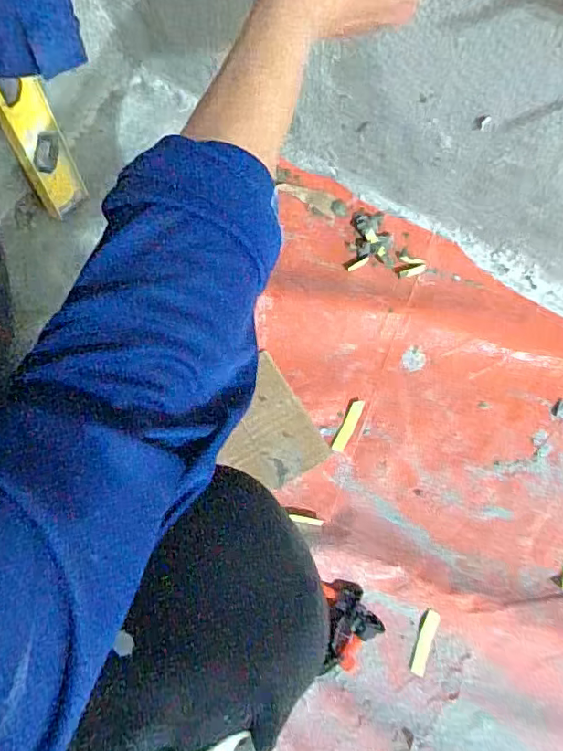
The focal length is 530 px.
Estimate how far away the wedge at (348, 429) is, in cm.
59.2
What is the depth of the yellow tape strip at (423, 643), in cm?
52.7
